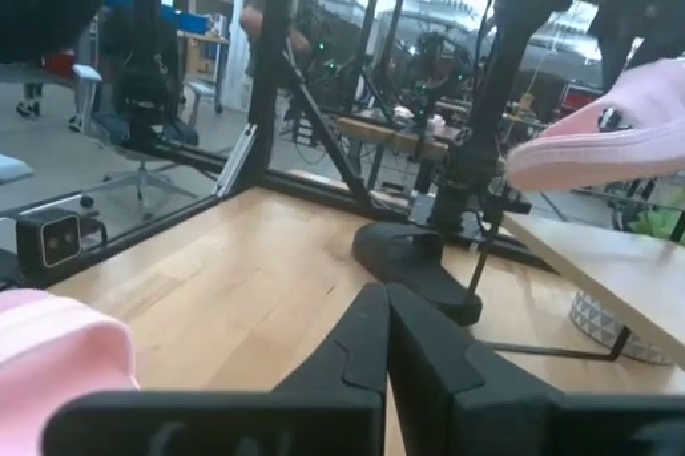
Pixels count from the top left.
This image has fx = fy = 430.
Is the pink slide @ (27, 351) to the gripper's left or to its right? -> Left
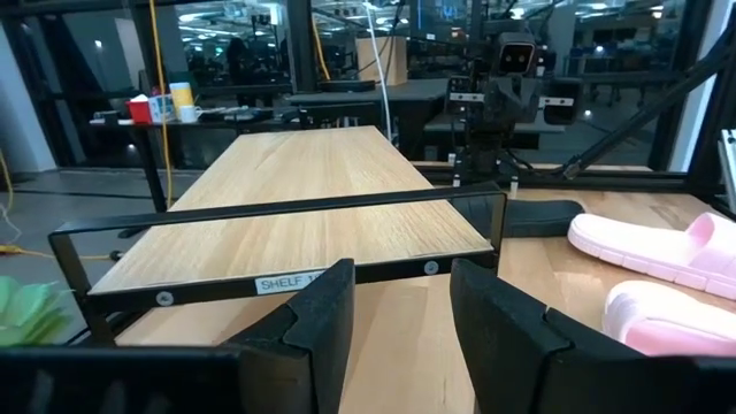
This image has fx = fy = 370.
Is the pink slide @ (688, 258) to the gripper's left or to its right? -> Right
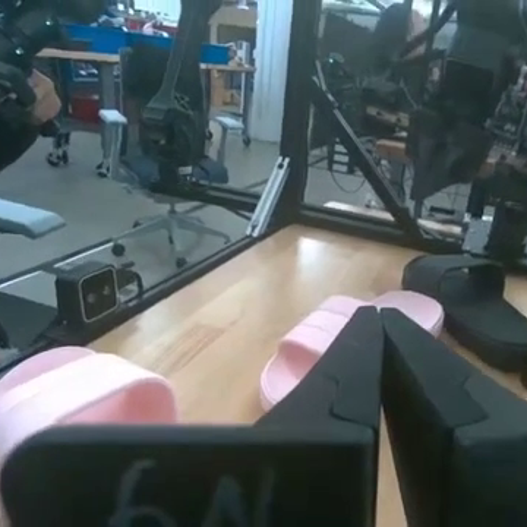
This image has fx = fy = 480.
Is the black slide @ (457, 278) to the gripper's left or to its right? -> Right
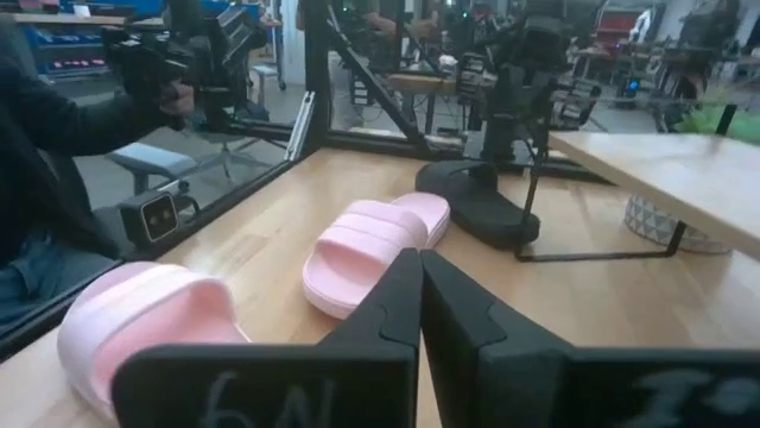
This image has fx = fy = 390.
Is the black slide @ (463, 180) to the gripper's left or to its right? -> Right
